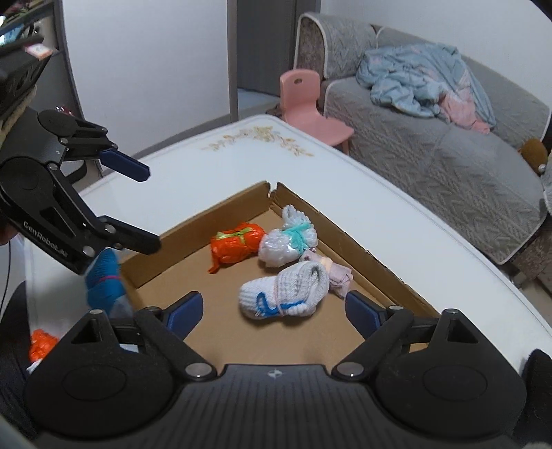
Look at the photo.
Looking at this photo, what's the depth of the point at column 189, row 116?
About 129.4 cm
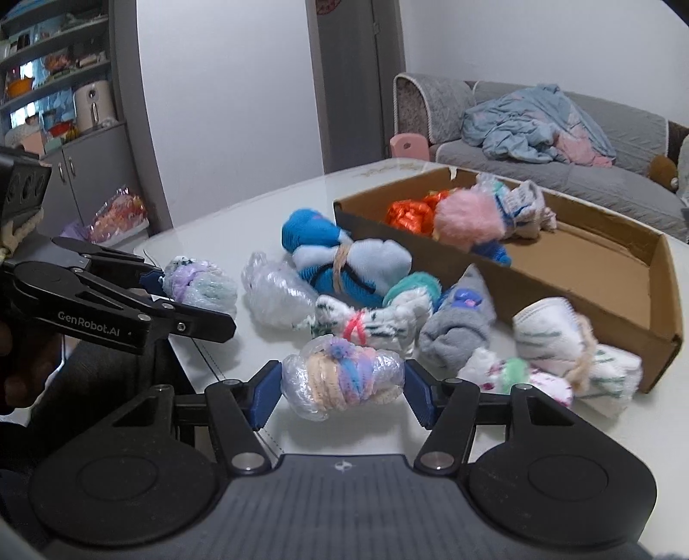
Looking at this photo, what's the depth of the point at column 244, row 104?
About 116.9 cm
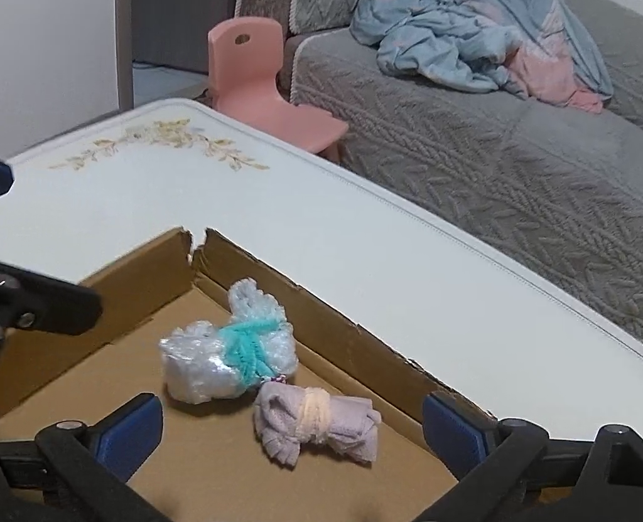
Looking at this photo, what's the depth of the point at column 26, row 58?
About 102.1 cm
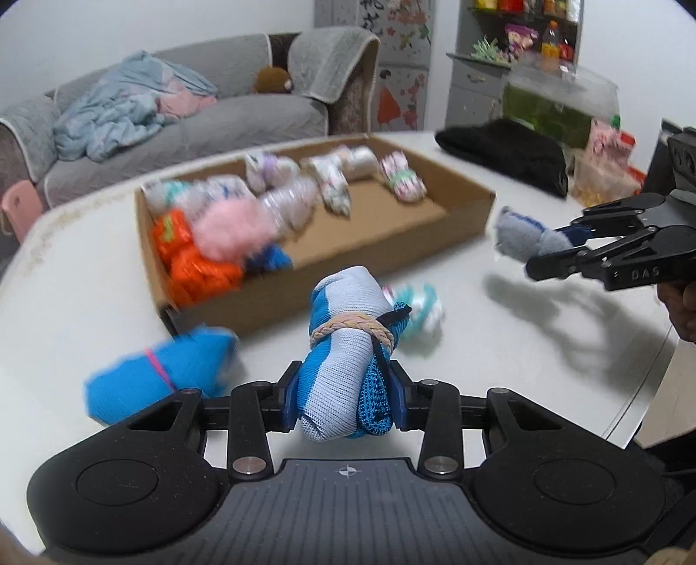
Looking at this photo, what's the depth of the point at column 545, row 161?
About 44.6 cm
